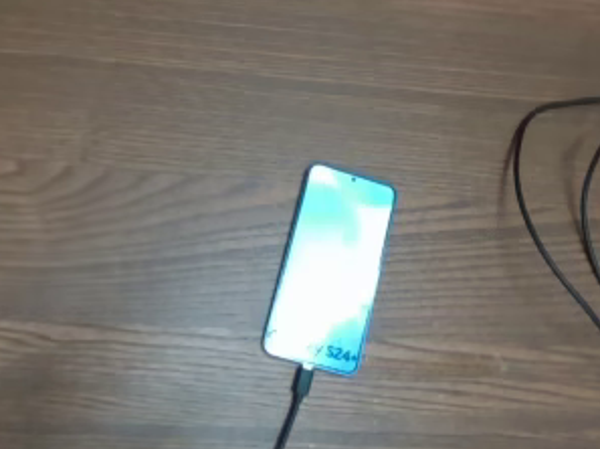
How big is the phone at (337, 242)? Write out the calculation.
True size ~ 15.7 cm
Edge pixels: (307, 366), (355, 175)
Size in pixels = sqrt((355 - 307)**2 + (366 - 175)**2) = 197 px
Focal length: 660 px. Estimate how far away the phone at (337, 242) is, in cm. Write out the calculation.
Distance = focal length * true size / size in pixels = 660 * 15.7 / 197 = 52.6 cm
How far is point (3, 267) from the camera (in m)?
0.485
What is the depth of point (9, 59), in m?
0.513
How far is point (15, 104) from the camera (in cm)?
50.8
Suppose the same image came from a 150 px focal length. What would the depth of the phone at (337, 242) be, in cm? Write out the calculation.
Distance = focal length * true size / size in pixels = 150 * 15.7 / 197 = 12.0 cm
